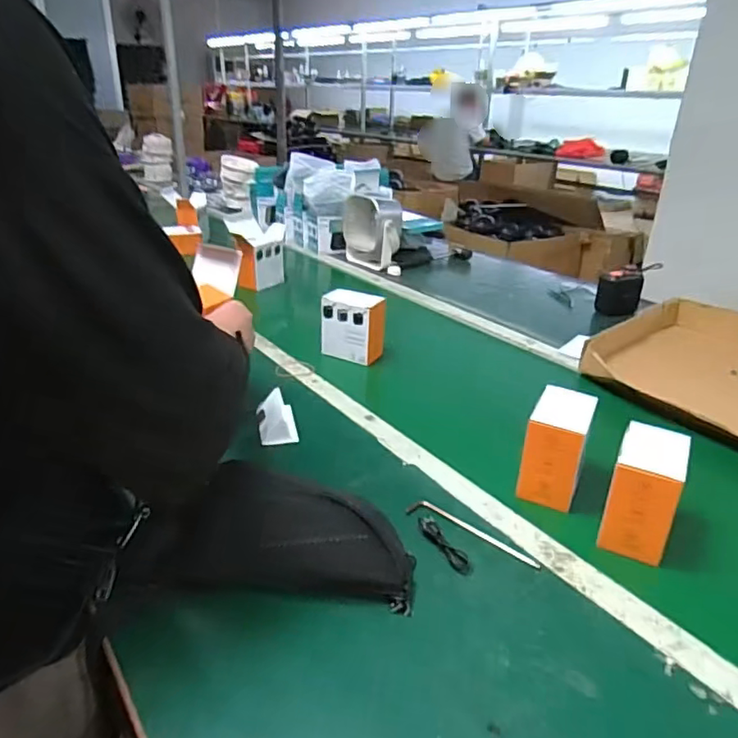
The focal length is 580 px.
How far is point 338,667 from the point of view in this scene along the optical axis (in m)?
0.501

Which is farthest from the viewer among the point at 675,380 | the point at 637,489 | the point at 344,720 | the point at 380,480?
the point at 675,380

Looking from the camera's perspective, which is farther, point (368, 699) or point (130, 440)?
point (130, 440)

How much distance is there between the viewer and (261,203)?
1969 millimetres

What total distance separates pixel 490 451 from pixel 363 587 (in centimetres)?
55.1

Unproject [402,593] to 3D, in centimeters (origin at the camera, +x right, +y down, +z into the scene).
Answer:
(3.2, 21.3, 54.9)

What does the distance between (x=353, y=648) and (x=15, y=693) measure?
1.246 ft

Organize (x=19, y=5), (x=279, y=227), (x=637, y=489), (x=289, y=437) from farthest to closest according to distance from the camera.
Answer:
1. (x=279, y=227)
2. (x=289, y=437)
3. (x=637, y=489)
4. (x=19, y=5)

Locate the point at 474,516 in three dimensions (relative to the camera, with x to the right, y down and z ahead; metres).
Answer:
(0.123, 0.172, 0.673)

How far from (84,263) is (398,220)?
120.2cm

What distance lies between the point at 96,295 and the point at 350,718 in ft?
1.300

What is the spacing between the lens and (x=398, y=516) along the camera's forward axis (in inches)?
25.84

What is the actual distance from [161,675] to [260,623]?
0.292ft

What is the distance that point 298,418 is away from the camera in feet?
2.776

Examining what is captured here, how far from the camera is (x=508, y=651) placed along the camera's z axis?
51.0 cm

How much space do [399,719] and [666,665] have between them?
24.0 cm

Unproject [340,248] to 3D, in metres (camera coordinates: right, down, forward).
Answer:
(-0.082, -0.348, 1.673)

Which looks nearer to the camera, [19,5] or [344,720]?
[19,5]

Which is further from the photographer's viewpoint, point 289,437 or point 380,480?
point 289,437

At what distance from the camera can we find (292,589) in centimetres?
54.8

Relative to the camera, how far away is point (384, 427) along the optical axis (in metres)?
0.829

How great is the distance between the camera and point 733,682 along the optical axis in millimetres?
488

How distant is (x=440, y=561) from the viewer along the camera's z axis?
1.971ft
